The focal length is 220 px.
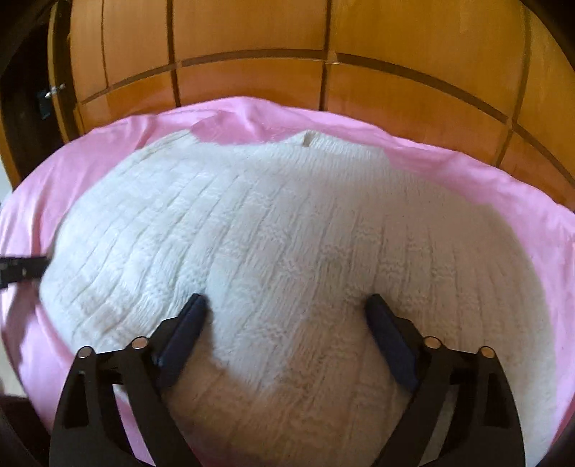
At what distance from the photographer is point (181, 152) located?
20.5 centimetres

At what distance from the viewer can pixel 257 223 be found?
0.447 ft

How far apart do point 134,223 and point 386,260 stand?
17.3cm

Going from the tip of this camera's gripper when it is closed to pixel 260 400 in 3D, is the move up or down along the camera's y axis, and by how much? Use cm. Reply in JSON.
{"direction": "down", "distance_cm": 3.1}

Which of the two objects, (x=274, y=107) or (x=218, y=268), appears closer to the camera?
(x=218, y=268)

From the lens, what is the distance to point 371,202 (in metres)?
0.15

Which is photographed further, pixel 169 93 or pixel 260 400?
pixel 169 93

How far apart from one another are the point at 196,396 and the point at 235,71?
0.53 m

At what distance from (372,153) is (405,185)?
5.5 cm

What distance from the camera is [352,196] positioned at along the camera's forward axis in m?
0.16

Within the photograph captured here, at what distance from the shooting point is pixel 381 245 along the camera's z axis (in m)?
0.13

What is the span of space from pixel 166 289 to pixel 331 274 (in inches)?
3.54

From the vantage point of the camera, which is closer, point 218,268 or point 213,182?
point 218,268

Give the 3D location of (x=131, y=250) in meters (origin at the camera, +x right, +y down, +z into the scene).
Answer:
(-0.102, 0.006, 0.120)

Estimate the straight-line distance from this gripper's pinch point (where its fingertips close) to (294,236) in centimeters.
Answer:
3.9

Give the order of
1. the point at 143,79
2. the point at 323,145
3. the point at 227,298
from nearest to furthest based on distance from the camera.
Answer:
the point at 227,298
the point at 323,145
the point at 143,79

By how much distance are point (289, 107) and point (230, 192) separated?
1.075 ft

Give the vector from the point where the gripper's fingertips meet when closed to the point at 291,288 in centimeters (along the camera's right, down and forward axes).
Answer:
(0.1, -1.2, -1.9)

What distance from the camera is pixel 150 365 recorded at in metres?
0.06

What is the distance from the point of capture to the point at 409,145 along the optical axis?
0.33 meters

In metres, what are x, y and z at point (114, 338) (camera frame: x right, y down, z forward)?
(-0.093, 0.052, 0.083)

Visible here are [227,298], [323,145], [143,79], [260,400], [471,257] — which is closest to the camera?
[260,400]

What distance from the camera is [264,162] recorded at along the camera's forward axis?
7.26 inches

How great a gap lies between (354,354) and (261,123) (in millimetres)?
348

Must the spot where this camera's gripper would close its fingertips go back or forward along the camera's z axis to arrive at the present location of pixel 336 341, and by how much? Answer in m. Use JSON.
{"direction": "back", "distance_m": 0.035}

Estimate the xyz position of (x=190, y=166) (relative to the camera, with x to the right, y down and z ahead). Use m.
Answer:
(-0.089, -0.068, 0.183)

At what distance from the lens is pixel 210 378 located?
0.264 feet
